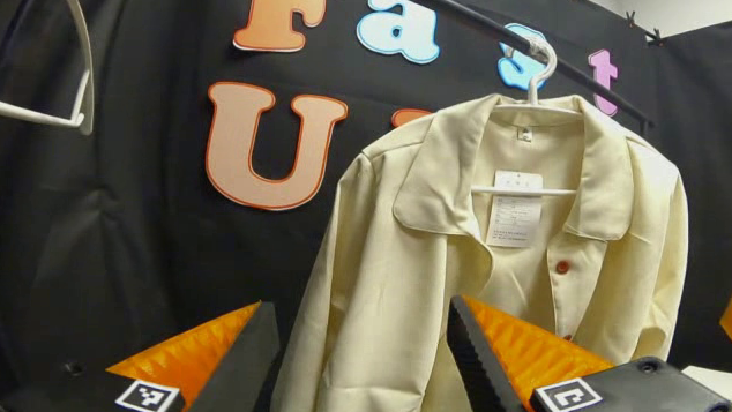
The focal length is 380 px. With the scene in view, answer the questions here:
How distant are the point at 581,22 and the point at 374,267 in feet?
3.928

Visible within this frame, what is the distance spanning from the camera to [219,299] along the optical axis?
89.4cm

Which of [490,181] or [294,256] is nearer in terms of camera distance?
[490,181]

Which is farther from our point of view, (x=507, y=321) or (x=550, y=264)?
(x=550, y=264)

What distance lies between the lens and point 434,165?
0.372m

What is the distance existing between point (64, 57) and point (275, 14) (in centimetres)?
56.3

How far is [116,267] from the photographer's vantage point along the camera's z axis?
0.758 meters

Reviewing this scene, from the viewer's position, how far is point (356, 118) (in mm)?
896

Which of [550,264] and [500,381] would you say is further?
[550,264]

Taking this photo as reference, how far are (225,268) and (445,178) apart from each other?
2.332 feet

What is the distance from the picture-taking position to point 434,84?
2.976 feet

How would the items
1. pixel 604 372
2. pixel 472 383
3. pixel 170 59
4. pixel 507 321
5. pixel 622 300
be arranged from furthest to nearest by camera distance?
1. pixel 170 59
2. pixel 622 300
3. pixel 507 321
4. pixel 472 383
5. pixel 604 372

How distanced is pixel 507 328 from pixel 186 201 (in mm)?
886

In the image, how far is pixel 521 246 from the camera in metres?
0.375

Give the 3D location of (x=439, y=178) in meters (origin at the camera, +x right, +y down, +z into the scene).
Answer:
(0.074, -0.030, 0.368)

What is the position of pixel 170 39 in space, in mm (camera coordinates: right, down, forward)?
(-526, -473, 783)

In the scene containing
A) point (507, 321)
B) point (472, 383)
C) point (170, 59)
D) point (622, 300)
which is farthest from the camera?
point (170, 59)

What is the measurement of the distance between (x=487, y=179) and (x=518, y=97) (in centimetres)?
70.6

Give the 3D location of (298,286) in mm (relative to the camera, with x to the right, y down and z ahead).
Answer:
(-167, 237, 908)

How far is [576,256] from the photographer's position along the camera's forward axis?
35.7 centimetres

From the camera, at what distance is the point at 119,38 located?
70.8 centimetres

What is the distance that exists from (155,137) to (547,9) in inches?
49.63

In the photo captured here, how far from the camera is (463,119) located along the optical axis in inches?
14.59
